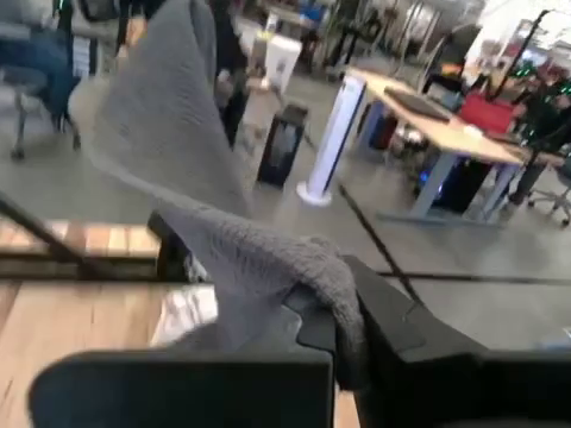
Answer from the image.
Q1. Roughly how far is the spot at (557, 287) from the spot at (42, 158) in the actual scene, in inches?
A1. 154

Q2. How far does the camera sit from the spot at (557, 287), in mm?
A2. 2982

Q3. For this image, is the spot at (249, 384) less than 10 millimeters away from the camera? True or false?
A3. false

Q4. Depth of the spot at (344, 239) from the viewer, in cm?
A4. 279

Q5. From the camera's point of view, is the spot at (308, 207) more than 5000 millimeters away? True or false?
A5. false

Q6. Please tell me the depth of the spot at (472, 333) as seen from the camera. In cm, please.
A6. 226

